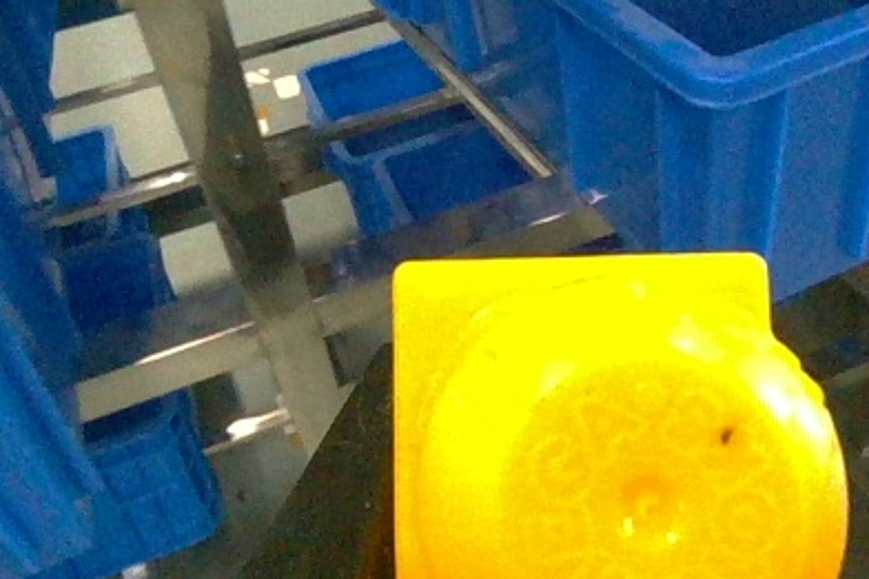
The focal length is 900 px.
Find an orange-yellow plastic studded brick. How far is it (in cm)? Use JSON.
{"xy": [619, 469], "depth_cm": 6.1}
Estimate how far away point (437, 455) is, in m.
0.065
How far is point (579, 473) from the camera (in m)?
0.061
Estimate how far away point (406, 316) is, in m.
0.078
